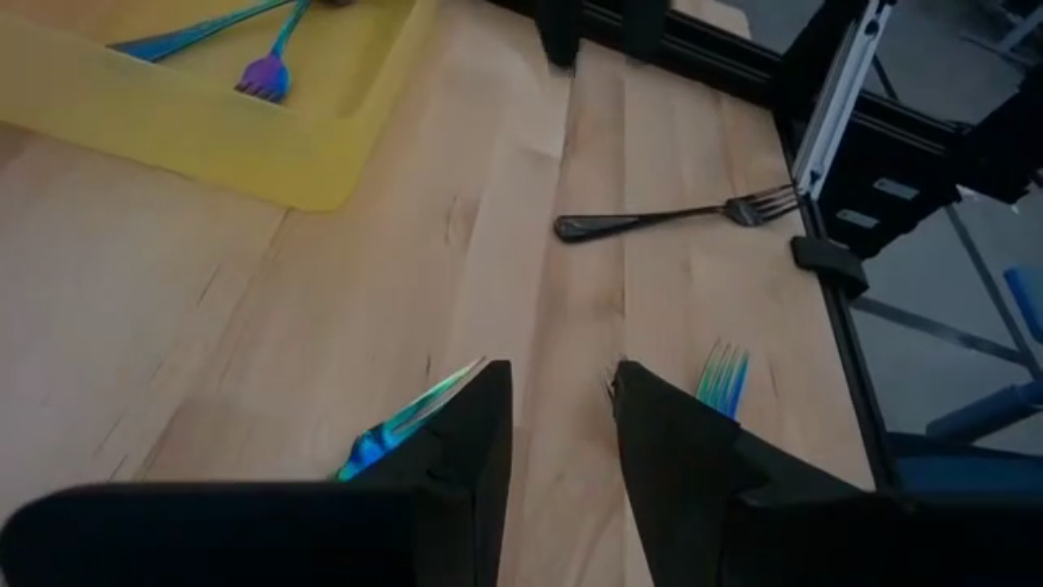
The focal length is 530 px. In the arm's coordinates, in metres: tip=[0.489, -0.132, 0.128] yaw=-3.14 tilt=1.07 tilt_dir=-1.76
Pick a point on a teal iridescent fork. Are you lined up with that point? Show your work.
Teal iridescent fork: at (719, 390)
Going straight down, the gripper lands at: (444, 545)
Gap right in the image ~ 0.136 m
Gap up in the image ~ 0.084 m
Image right, in the arm's axes = (cos(yaw), sin(yaw)) = (cos(-3.14), sin(-3.14)) = (-1.000, -0.002)
Image up, in the arm's axes = (-sin(yaw), cos(yaw)) = (0.002, -1.000)
Move = gap right * image right + gap up * image up = 0.136 * (-1.000, -0.002) + 0.084 * (0.002, -1.000) = (-0.136, -0.084) m
Goal = tip + move = (0.489, -0.132) + (-0.136, -0.084) = (0.353, -0.216) m
Distance to move = sqrt((-0.136)**2 + (-0.084)**2) = 0.160 m
Lined up (within 0.02 m)? 0.160 >= 0.02, so no
